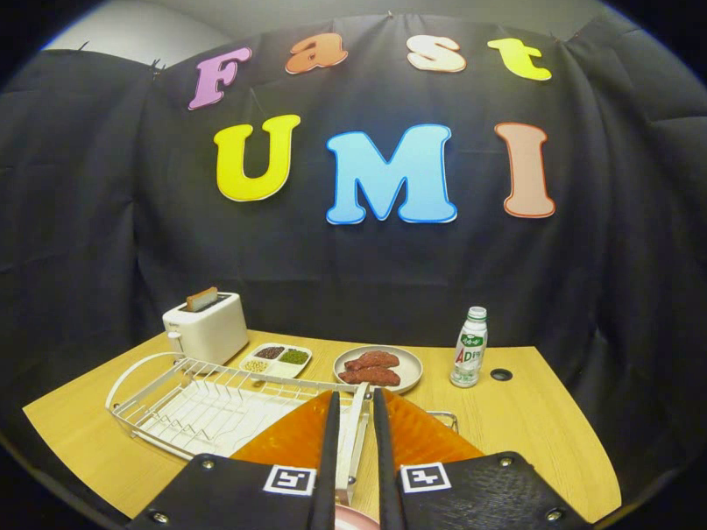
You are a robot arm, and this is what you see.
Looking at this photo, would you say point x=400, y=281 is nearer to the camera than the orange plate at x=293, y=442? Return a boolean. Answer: false
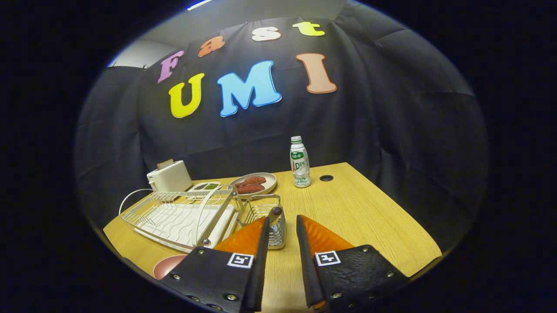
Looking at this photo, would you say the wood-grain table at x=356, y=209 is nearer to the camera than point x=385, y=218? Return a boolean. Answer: false
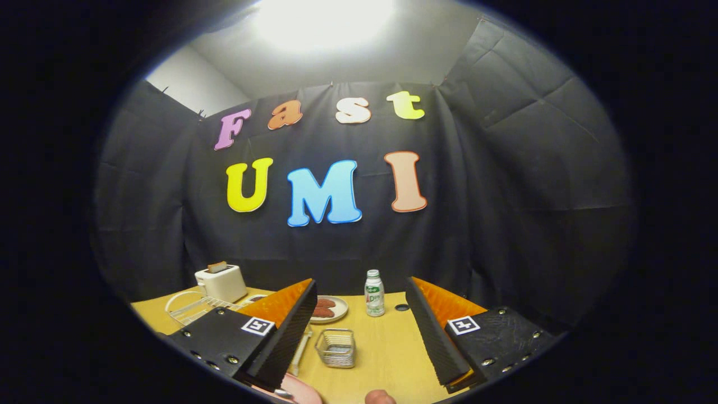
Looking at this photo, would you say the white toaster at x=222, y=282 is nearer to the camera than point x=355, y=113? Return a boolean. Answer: true
